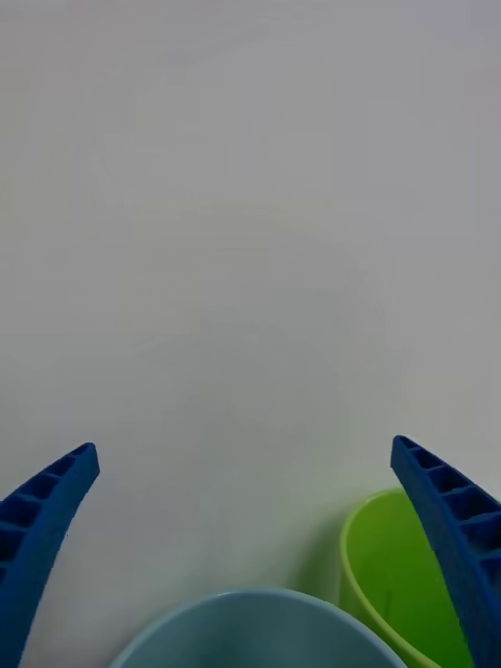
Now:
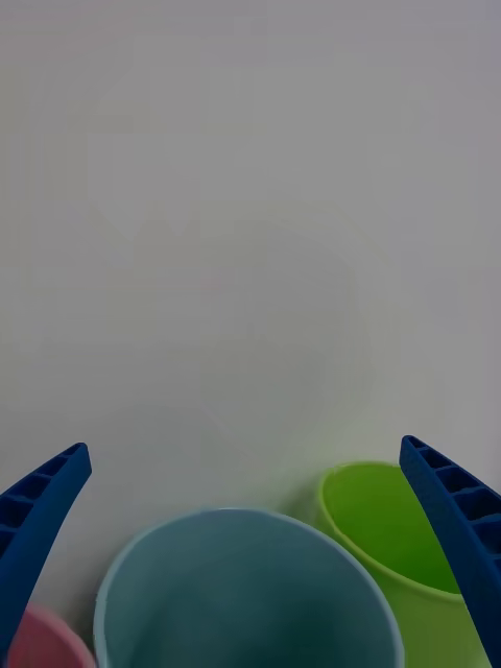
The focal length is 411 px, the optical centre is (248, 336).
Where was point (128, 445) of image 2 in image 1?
[83, 550]
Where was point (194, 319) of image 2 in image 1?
[145, 378]
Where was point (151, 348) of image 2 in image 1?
[90, 427]
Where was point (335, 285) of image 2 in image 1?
[331, 293]
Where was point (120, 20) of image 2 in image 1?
out of view
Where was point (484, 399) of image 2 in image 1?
out of view
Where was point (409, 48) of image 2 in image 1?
out of view
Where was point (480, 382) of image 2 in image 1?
out of view
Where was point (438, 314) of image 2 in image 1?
[464, 300]
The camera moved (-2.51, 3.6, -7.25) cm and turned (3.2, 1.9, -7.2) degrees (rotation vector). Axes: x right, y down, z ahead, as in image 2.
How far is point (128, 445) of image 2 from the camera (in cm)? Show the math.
Same point in image 1: (83, 550)
Lens distortion: small
Corrected for the turn = (83, 550) rotated by (-3.2, -1.9, 7.2) degrees = (33, 559)
Disparity in y = 559 - 445 = 114 px
Pixels from centre = 559 - 336 = 223 px
Depth = (focal length * move down - pixels from centre * move ahead) / disparity = (411 * 3.6 - 223 * (-7.25)) / 114 = (1479.6 - (-1616.75)) / 114 = 3096.35 / 114 = 27.2 cm
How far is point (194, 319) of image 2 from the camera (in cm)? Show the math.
Same point in image 1: (145, 378)
Lens distortion: small
Corrected for the turn = (145, 378) rotated by (-3.2, -1.9, 7.2) degrees = (124, 387)
Disparity in x = 124 - 194 = -70 px
Pixels from centre = 124 - 248 = -124 px
Depth = (focal length * move right - pixels from centre * move ahead) / disparity = (411 * (-2.51) - (-124) * (-7.25)) / (-70) = (-1031.61 - 899) / (-70) = -1930.61 / (-70) = 27.6 cm
